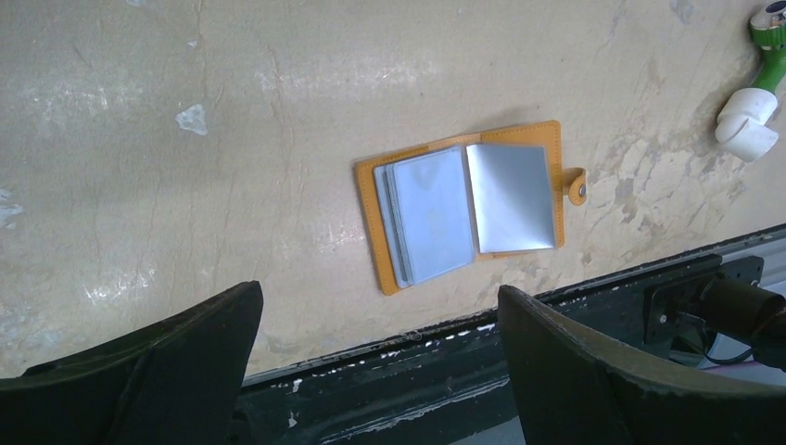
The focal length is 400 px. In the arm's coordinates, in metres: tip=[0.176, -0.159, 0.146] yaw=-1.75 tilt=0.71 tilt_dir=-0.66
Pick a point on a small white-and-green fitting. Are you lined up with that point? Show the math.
Small white-and-green fitting: at (753, 111)
Spot straight below the gripper: (310, 219)
Offset right in the image: about 0.427 m
Offset up in the image: about 0.082 m
Image right, in the arm's axes = (cos(yaw), sin(yaw)) = (cos(-1.75), sin(-1.75)) = (-0.178, -0.984)
Image up, in the arm's axes = (-sin(yaw), cos(yaw)) = (0.984, -0.178)
Move = offset right * image right + offset up * image up = 0.427 * (-0.178, -0.984) + 0.082 * (0.984, -0.178) = (0.005, -0.435) m
Goal = tip + move = (0.176, -0.159) + (0.005, -0.435) = (0.181, -0.594) m
Distance to move = sqrt(0.005^2 + (-0.435)^2) = 0.435 m
Lined up (within 0.02 m)? 0.435 >= 0.02, so no
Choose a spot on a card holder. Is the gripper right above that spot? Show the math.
Card holder: at (463, 209)
Spot straight below the gripper: (310, 219)
Offset right in the image: about 0.113 m
Offset up in the image: about 0.002 m
Image right, in the arm's axes = (cos(yaw), sin(yaw)) = (cos(-1.75), sin(-1.75)) = (-0.178, -0.984)
Image up, in the arm's axes = (-sin(yaw), cos(yaw)) = (0.984, -0.178)
Move = offset right * image right + offset up * image up = 0.113 * (-0.178, -0.984) + 0.002 * (0.984, -0.178) = (-0.018, -0.112) m
Goal = tip + move = (0.176, -0.159) + (-0.018, -0.112) = (0.158, -0.271) m
Distance to move = sqrt((-0.018)^2 + (-0.112)^2) = 0.113 m
Lined up (within 0.02 m)? 0.113 >= 0.02, so no
